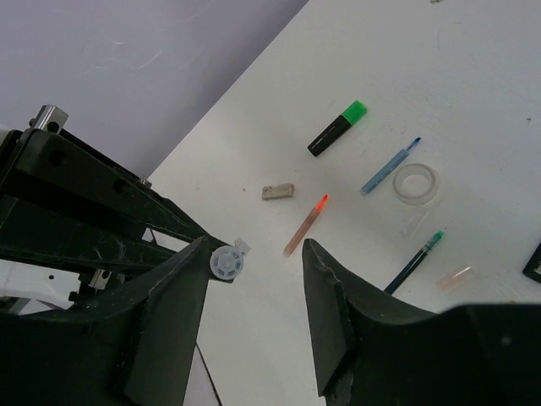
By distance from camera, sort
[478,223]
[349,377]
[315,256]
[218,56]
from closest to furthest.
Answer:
[349,377] → [315,256] → [478,223] → [218,56]

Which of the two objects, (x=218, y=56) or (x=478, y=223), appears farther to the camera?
(x=218, y=56)

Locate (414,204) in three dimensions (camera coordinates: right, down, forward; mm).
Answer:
(181, -5, 416)

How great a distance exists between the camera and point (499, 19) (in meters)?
0.448

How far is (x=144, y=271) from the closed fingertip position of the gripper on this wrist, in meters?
0.075

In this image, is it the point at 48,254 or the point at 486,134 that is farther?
the point at 486,134

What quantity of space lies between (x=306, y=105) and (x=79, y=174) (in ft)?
1.559

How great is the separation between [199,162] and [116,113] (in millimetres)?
207

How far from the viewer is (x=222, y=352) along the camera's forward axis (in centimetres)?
48.7

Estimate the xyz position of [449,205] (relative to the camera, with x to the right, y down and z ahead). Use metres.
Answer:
(0.214, -0.003, 0.394)

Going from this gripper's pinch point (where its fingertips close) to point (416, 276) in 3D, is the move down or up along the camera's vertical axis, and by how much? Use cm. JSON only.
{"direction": "down", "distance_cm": 6.3}

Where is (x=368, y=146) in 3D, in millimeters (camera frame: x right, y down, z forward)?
(142, -89, 484)

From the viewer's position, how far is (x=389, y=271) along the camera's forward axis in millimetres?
404

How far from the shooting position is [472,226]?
0.373m

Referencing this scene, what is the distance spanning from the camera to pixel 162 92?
2.330 ft

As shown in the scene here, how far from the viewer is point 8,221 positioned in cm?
14.4

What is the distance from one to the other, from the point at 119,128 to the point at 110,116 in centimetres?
3.4

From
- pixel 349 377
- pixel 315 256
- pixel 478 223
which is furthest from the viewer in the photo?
pixel 478 223

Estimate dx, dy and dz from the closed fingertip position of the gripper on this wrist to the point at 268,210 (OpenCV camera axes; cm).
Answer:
(0.2, -1.3, 39.1)

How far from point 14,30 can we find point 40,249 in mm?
578

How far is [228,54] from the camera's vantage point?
0.728 meters

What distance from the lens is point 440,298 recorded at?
0.363 meters

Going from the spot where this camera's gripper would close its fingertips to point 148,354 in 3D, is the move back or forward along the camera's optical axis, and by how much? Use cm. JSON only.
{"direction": "back", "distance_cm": 7.7}

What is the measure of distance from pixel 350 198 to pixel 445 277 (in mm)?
158

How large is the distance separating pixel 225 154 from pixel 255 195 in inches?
5.29

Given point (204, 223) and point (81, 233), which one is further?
point (204, 223)

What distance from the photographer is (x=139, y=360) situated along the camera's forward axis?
67 millimetres
